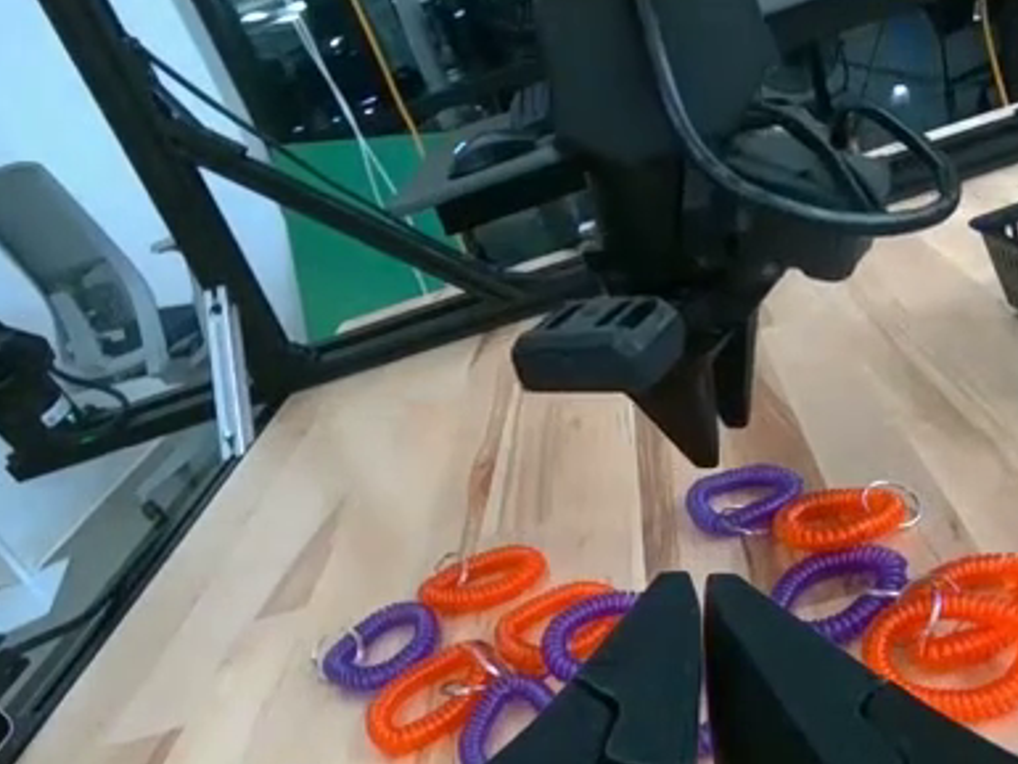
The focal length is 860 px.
1. Based on this photo, what's the distance between the orange spring keychain at pixel <469, 588> and the purple keychain at pixel <739, 522>? No need to be exact.
13 centimeters
2. check: width of the purple keychain at pixel <739, 522> < 10 centimeters? True or false?
True
